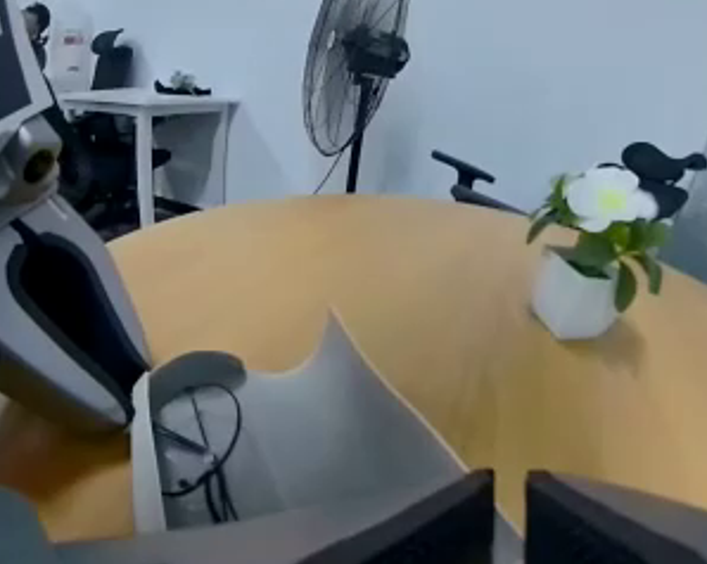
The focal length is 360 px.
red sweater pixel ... Can't see any red sweater.
